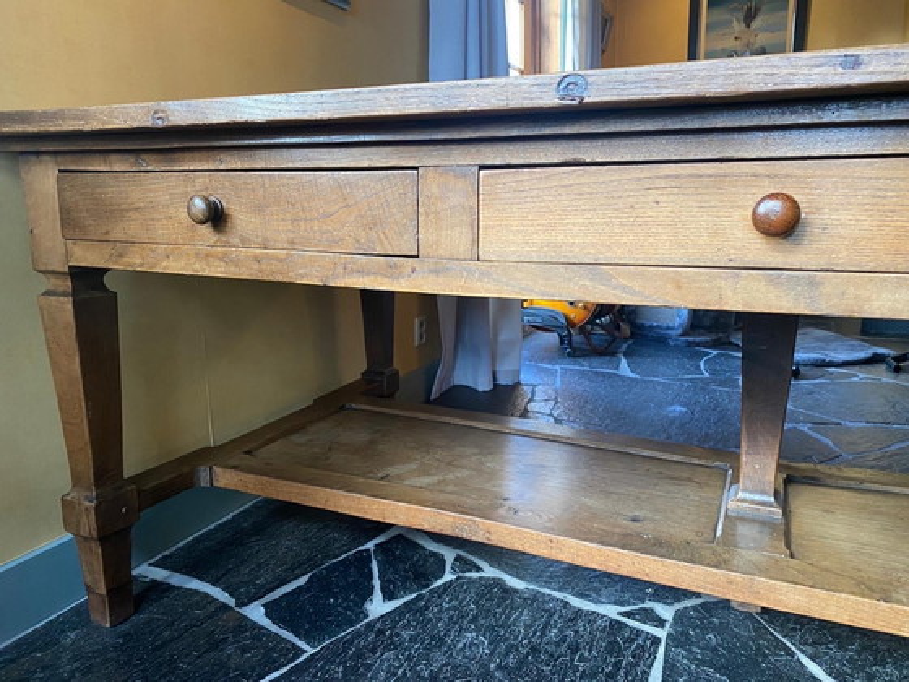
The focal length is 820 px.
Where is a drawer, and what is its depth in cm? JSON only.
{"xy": [700, 213], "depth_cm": 90.3}
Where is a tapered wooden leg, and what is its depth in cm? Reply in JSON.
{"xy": [91, 435], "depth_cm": 132.6}
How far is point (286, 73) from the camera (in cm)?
181.9
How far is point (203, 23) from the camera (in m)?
1.591
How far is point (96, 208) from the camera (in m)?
1.215
